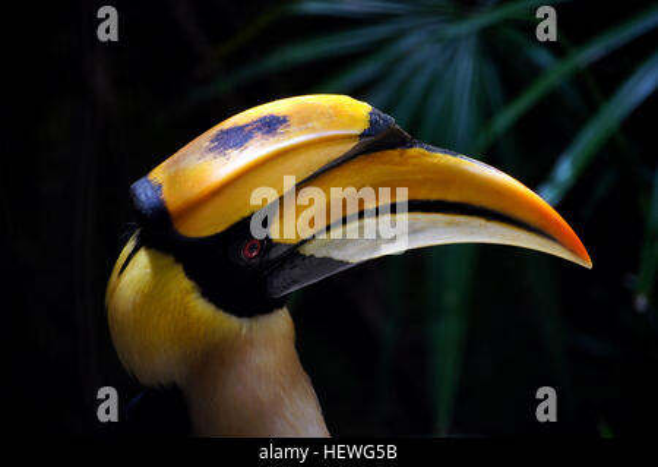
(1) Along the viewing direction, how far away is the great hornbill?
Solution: Roughly 76.7 centimetres.
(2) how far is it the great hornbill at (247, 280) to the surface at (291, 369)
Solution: Estimated: 9.3 centimetres.
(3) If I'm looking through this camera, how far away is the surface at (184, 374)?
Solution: Close to 77.4 centimetres.
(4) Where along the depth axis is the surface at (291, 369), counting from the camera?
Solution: 81.2 centimetres from the camera.
